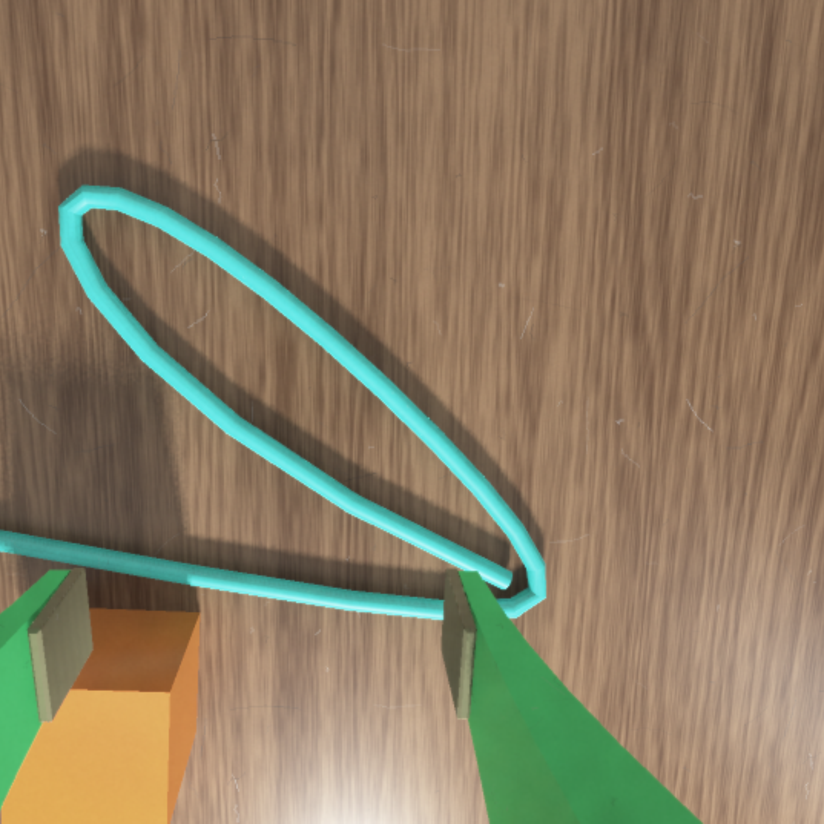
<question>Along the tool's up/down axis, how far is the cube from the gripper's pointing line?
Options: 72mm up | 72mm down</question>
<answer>72mm down</answer>
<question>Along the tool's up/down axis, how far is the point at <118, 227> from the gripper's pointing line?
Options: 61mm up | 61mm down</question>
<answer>61mm up</answer>
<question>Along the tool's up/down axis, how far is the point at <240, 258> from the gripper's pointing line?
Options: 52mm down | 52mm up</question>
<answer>52mm up</answer>
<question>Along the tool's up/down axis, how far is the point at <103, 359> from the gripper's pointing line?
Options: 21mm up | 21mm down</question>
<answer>21mm up</answer>
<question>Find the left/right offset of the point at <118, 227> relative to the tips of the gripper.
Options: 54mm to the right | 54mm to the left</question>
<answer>54mm to the left</answer>
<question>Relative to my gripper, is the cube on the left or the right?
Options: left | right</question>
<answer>left</answer>
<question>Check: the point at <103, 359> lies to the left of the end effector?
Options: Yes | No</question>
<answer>Yes</answer>
